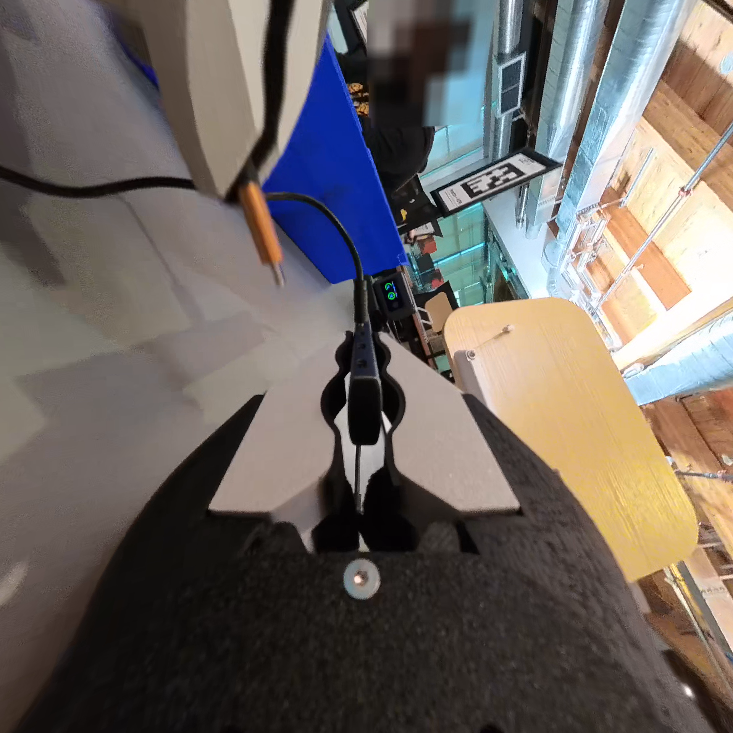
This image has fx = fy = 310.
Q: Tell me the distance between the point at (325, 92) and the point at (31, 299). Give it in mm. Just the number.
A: 201
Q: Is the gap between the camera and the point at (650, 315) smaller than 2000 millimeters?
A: no
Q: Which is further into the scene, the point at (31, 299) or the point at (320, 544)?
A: point at (320, 544)
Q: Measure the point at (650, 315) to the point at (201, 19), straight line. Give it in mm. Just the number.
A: 5541
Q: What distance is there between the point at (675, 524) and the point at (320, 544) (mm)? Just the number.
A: 418
